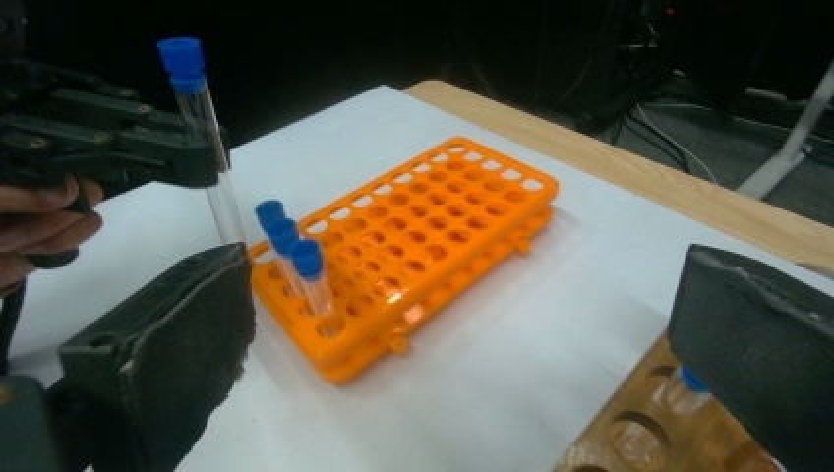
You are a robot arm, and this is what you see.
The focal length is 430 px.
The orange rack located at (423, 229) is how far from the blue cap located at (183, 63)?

192 mm

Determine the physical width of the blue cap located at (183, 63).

15 mm

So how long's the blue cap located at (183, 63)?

22 mm

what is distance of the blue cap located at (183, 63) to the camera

179 mm

